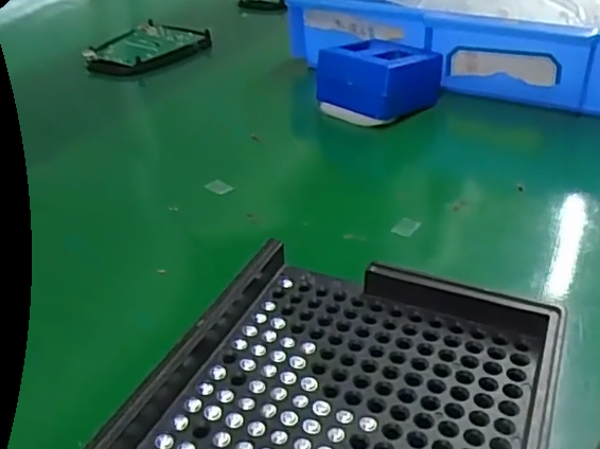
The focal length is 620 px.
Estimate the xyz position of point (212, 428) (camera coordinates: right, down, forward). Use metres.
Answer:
(-0.021, 0.049, 0.149)

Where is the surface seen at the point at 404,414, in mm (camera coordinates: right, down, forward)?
(25, 46, 150)

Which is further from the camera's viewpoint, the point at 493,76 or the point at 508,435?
the point at 493,76

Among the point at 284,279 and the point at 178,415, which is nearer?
the point at 178,415

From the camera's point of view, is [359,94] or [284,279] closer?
[284,279]

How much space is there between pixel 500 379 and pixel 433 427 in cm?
2.5

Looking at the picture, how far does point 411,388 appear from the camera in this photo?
0.516ft

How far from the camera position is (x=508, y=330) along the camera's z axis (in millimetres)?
174

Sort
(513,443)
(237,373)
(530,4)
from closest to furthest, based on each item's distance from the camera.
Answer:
(513,443) → (237,373) → (530,4)

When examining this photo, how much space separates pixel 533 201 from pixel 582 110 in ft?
0.203

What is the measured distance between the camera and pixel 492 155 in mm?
371

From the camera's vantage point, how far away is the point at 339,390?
0.158m

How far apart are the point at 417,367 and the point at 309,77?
286mm

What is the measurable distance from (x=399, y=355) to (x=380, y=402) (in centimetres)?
1.8

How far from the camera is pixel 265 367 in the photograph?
0.165 meters

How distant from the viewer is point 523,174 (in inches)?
14.48

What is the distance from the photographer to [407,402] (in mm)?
153

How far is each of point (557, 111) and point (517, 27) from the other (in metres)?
0.055

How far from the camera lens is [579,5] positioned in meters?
0.355

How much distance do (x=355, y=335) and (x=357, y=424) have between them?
0.103 feet

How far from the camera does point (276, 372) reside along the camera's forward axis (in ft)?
0.537

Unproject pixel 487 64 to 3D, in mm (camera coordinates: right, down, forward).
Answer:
(106, -91, 351)

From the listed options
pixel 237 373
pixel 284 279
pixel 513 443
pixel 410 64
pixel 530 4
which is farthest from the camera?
pixel 530 4
